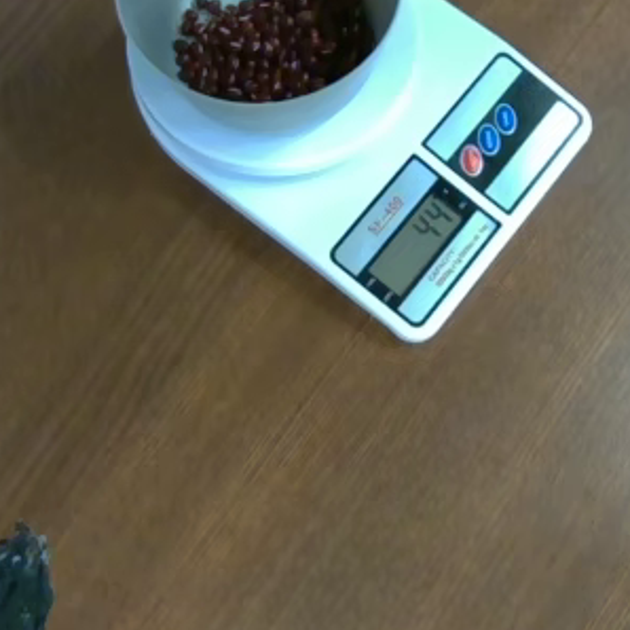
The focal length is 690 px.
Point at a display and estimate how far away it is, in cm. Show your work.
Position in the image: (404, 258)
Opposite edges: (383, 284), (448, 206)
Size in the image = sqrt((448 - 383)**2 + (284 - 206)**2) = 102 px
True size ~ 5.1 cm
Distance = focal length * true size / size in the image = 690 * 5.1 / 102 = 34.5 cm
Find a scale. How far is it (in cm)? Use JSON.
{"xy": [394, 193], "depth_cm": 33.3}
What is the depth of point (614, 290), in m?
0.347
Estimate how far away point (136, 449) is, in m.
0.326
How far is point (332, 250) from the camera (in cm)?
32.6
